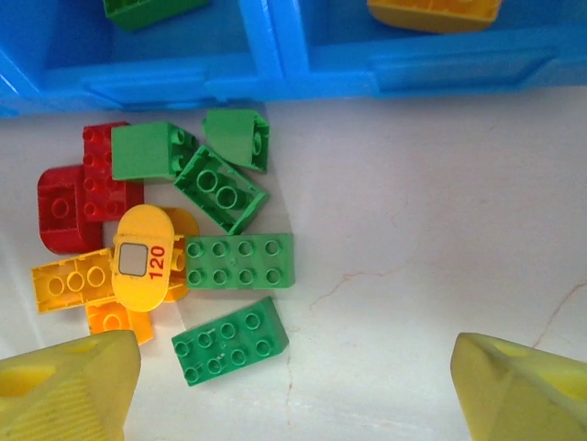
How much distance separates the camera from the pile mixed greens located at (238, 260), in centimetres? 21.0 centimetres
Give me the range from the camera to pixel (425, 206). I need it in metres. 0.206 metres
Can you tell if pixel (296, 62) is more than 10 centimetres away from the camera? Yep
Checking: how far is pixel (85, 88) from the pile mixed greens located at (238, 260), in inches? 5.0 inches
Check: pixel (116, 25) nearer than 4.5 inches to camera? Nope
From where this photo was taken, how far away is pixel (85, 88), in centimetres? 19.6 centimetres
